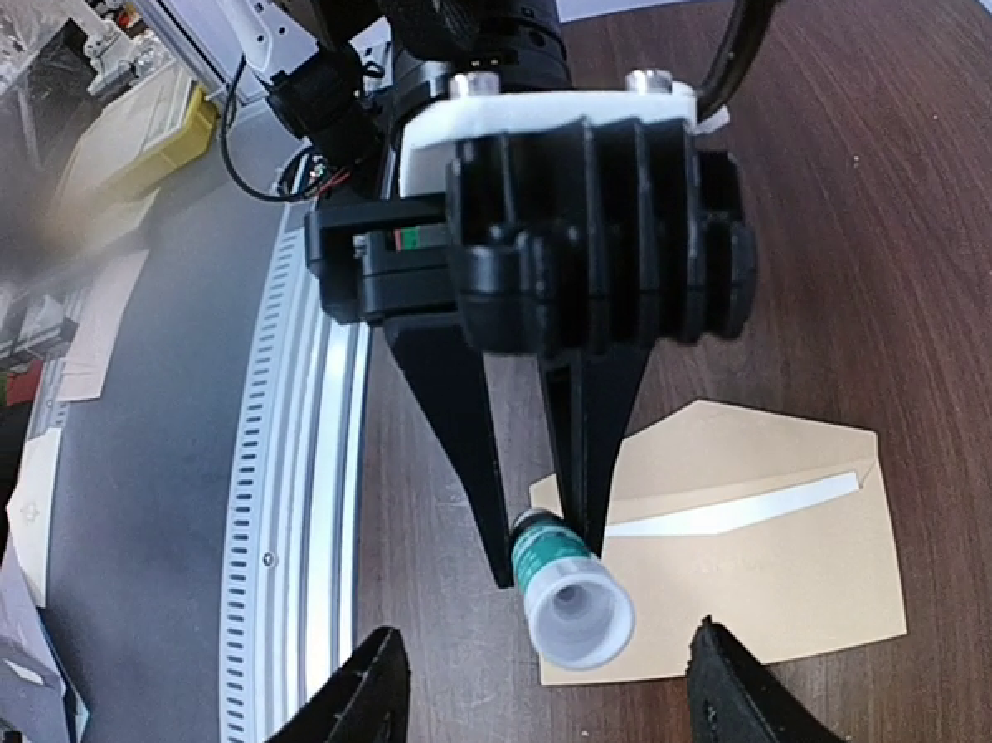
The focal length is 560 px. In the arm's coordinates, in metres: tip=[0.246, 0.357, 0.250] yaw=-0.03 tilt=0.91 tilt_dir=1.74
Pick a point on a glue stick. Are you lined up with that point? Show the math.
Glue stick: pixel (581, 612)
Going straight down, the gripper lands at: (555, 655)
Gap right in the image: about 0.005 m
Gap up in the image: about 0.008 m
Image right, in the arm's axes = (cos(yaw), sin(yaw)) = (cos(-0.03), sin(-0.03)) = (1.000, -0.030)
Image up, in the arm's axes = (-sin(yaw), cos(yaw)) = (0.030, 1.000)
Move = gap right * image right + gap up * image up = 0.005 * (1.000, -0.030) + 0.008 * (0.030, 1.000) = (0.005, 0.008) m
Target = tip + move = (0.246, 0.357) + (0.005, 0.008) = (0.251, 0.365) m
Length of the move = sqrt(0.005^2 + 0.008^2) = 0.009 m
Lined up (within 0.02 m)? 0.009 < 0.02, so yes
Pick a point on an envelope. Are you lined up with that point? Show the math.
Envelope: pixel (798, 576)
Going straight down, the gripper lands at: (555, 655)
Gap right in the image: about 0.090 m
Gap up in the image: about 0.022 m
Image right, in the arm's axes = (cos(yaw), sin(yaw)) = (cos(-0.03), sin(-0.03)) = (1.000, -0.030)
Image up, in the arm's axes = (-sin(yaw), cos(yaw)) = (0.030, 1.000)
Move = gap right * image right + gap up * image up = 0.090 * (1.000, -0.030) + 0.022 * (0.030, 1.000) = (0.091, 0.019) m
Target = tip + move = (0.246, 0.357) + (0.091, 0.019) = (0.337, 0.376) m
Length of the move = sqrt(0.091^2 + 0.019^2) = 0.093 m
Lined up (within 0.02 m)? 0.093 >= 0.02, so no
